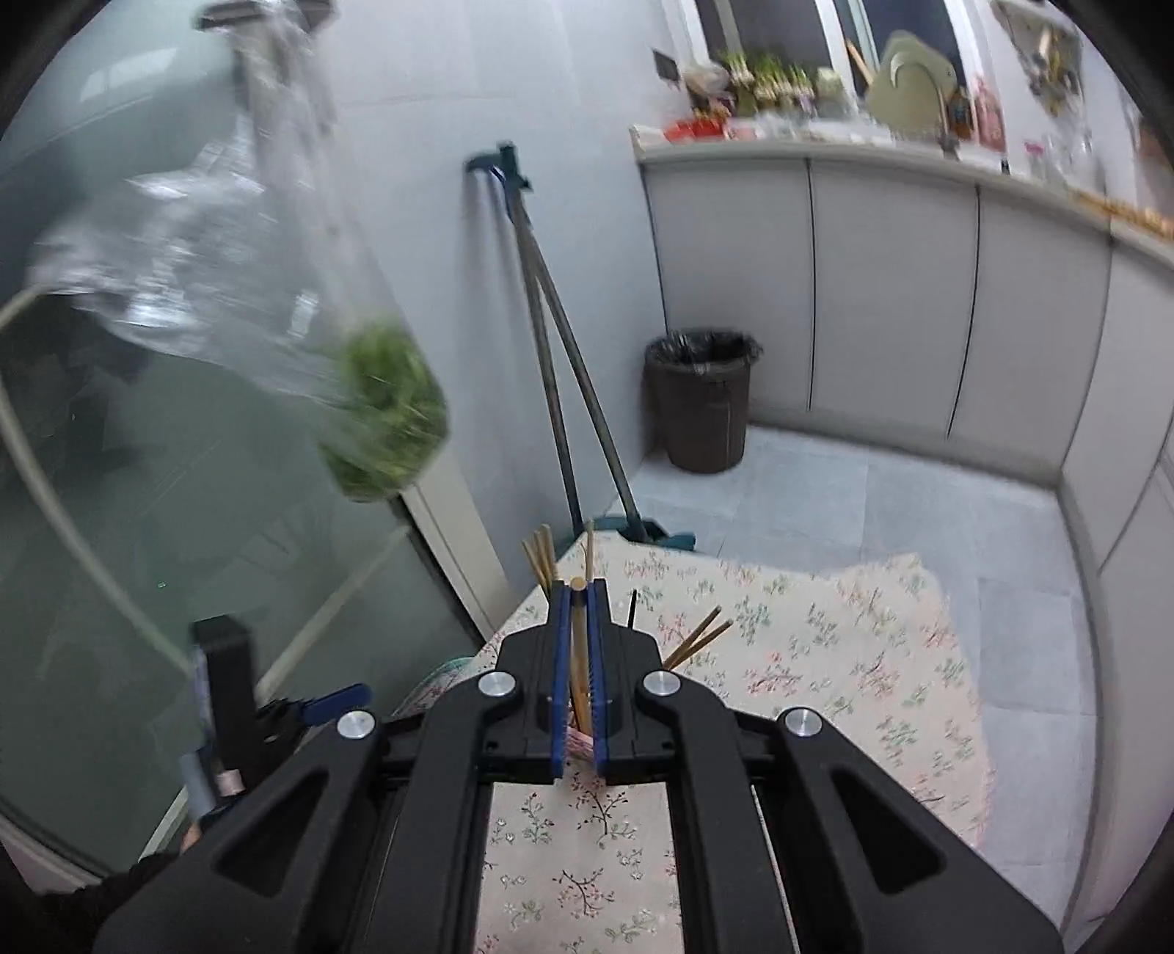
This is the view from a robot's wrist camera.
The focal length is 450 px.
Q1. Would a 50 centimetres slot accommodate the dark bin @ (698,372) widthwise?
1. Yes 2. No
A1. 1. Yes

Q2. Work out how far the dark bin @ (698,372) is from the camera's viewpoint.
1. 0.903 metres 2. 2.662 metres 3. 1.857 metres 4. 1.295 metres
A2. 1. 0.903 metres

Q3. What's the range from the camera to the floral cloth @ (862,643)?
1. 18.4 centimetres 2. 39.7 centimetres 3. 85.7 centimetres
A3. 2. 39.7 centimetres

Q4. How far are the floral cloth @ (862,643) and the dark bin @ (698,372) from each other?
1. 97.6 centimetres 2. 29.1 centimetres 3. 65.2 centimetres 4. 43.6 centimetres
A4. 3. 65.2 centimetres

